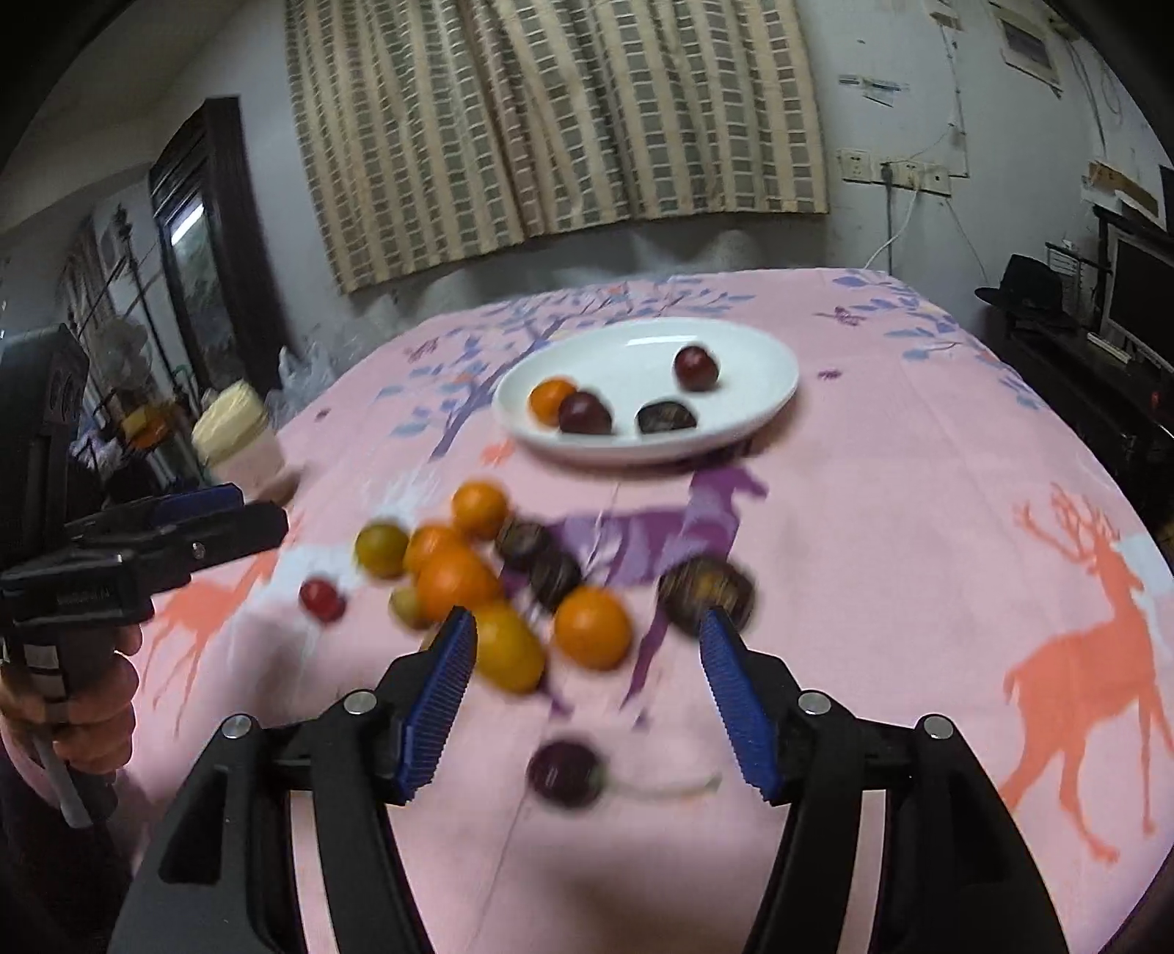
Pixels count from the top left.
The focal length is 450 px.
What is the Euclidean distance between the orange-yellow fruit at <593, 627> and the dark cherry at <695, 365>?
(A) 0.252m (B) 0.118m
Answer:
A
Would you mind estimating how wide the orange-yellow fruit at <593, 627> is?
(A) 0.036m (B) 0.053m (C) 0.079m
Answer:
A
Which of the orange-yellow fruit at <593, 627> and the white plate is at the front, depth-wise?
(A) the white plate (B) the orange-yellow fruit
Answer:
B
